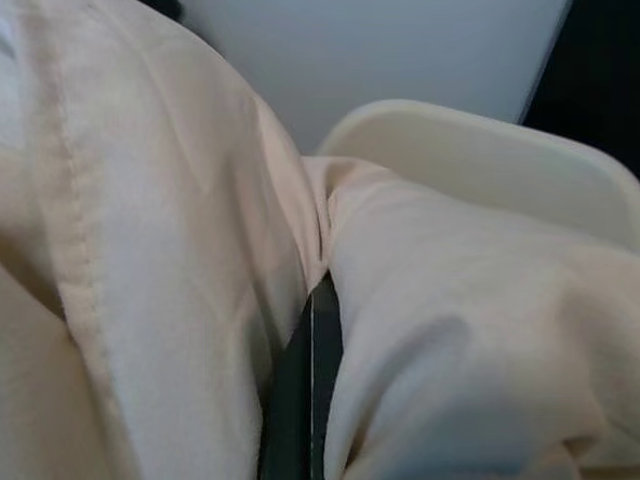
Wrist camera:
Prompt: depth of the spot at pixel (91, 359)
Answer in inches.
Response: Approximately 3 in.

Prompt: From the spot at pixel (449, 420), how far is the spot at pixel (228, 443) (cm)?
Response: Best guess: 3 cm.

